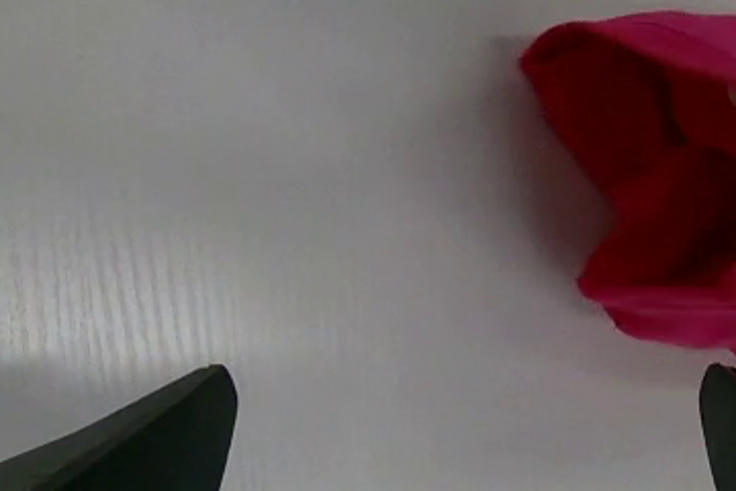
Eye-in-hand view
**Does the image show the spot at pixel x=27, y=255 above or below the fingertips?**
above

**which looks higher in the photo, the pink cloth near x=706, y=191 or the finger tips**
the pink cloth near x=706, y=191

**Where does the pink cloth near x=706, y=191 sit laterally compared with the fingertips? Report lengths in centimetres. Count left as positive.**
-8.8

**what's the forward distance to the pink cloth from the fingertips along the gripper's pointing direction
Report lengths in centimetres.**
13.5

